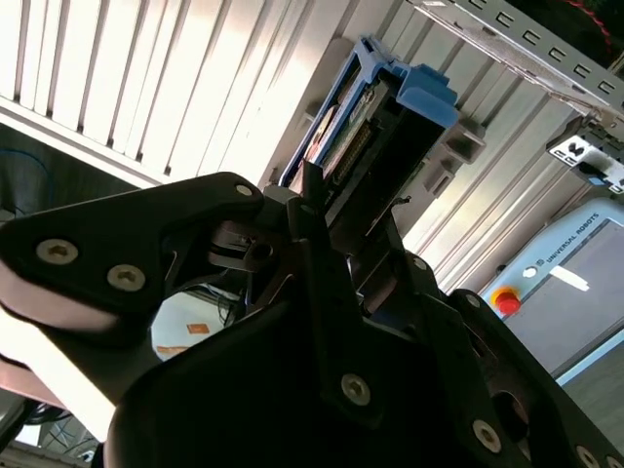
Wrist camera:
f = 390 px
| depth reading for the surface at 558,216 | 19 inches |
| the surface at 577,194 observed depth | 19 inches |
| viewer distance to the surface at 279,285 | 4 inches |
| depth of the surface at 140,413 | 2 inches |
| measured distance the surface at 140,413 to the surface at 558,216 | 22 inches |
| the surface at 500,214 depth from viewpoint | 20 inches |
